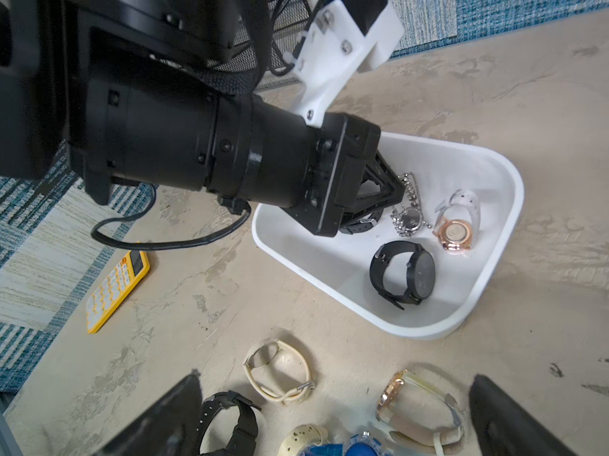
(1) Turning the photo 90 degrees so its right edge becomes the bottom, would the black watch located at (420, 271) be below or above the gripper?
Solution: Below.
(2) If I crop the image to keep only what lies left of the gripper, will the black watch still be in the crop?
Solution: No.
